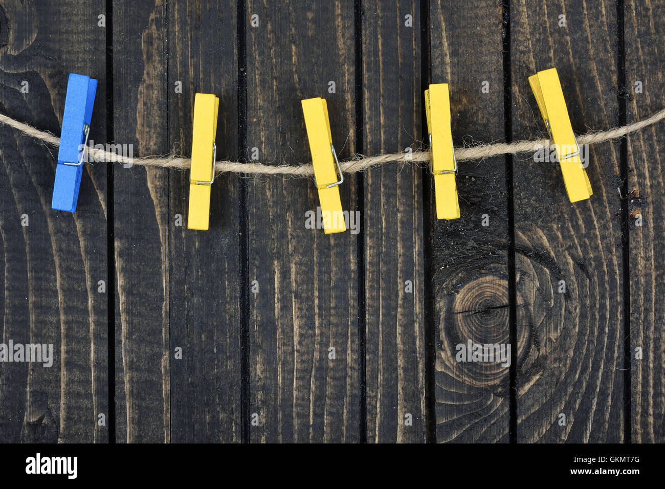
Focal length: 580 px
What's the distance to the blue clothespin seen at (73, 141) from the camera position in centimetres? No need to be exact. Spell it out. nineteen centimetres
How far does the camera sit from the spot at (442, 299) in centimetres? No need to be exact. Spell it out. twenty centimetres
How far is the clothespin metal spring seen at (83, 150) from me, looking through this camera in centimetres? No need to be exact. Spell it out. twenty centimetres
What is the distance between the camera and the yellow clothespin seen at (203, 159) in centimetres? No need to be exact. Spell it out. nineteen centimetres
Estimate depth: the spot at (566, 15). Measure in centimetres. No need to be exact. Spell it out. twenty centimetres
Estimate the real-world distance between the yellow clothespin seen at (203, 159) and the blue clothespin seen at (73, 141). Measure in centimetres. No need to be exact. Spell it out. four centimetres
Estimate depth: the spot at (114, 6). Measure in centimetres. No need to be exact. Spell it out. twenty centimetres
